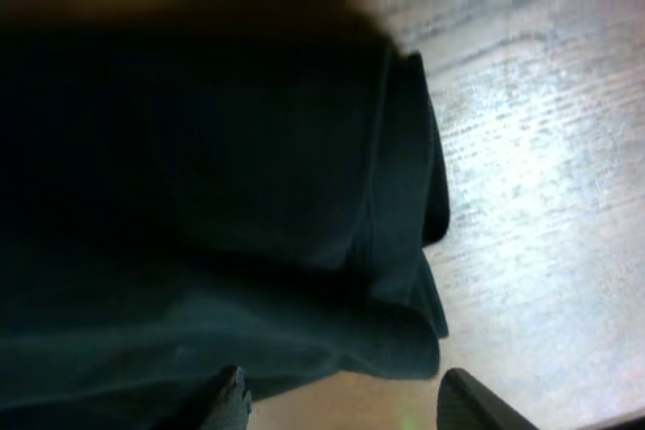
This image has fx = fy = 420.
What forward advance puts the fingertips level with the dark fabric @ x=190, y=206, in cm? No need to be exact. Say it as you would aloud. Three centimetres
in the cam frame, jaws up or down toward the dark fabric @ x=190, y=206 Up
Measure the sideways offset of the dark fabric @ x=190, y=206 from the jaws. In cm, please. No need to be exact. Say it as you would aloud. Left by four centimetres
